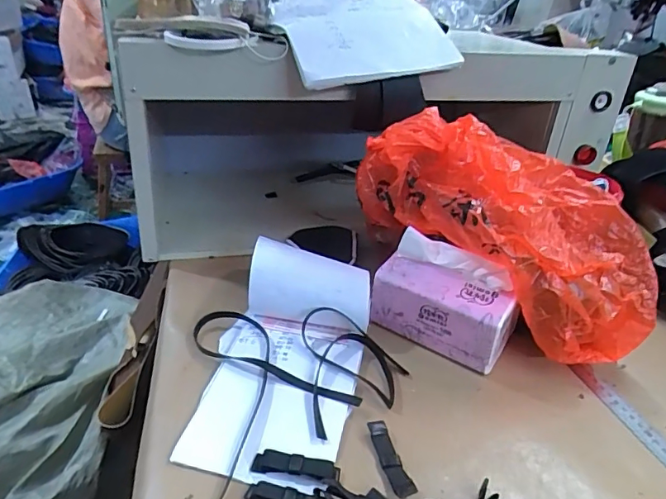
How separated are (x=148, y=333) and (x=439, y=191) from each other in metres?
0.48

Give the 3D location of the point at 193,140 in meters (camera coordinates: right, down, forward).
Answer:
(-0.240, -0.189, 0.863)

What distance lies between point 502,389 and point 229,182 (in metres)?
0.58

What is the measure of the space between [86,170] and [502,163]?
2.25m

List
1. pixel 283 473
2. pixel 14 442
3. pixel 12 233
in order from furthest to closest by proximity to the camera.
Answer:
pixel 12 233
pixel 14 442
pixel 283 473

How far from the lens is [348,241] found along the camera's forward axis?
731 millimetres

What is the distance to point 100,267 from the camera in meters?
1.50

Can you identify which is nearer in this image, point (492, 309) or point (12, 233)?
point (492, 309)

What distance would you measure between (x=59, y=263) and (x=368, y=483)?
1423mm

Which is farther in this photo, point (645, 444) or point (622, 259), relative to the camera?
point (622, 259)

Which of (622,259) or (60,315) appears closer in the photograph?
(622,259)

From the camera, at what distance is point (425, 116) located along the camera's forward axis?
517 mm

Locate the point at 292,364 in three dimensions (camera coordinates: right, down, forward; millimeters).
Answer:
(-41, 116, 504)

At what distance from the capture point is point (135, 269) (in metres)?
1.44

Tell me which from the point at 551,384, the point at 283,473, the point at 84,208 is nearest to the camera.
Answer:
the point at 283,473

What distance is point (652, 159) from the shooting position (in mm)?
711

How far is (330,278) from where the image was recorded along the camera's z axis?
0.55 m

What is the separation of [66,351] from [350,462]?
2.311 feet

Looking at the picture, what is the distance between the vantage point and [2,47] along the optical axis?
7.686 ft

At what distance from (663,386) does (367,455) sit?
0.33 meters

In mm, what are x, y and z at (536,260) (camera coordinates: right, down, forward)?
(189, 10, 464)

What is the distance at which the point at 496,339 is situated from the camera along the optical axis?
481mm

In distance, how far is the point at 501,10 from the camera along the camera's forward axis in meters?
1.21
